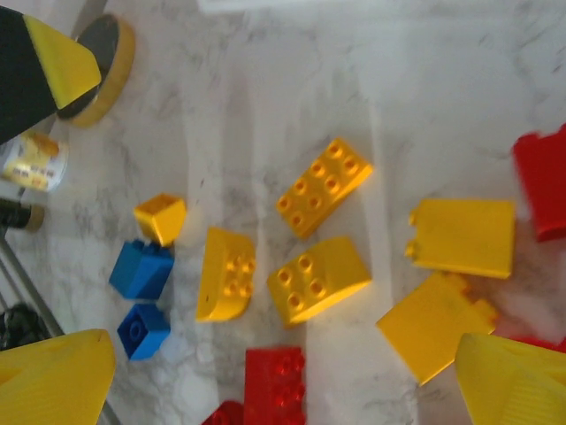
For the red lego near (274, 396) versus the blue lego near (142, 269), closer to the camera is the red lego.
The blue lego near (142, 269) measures 43 mm across.
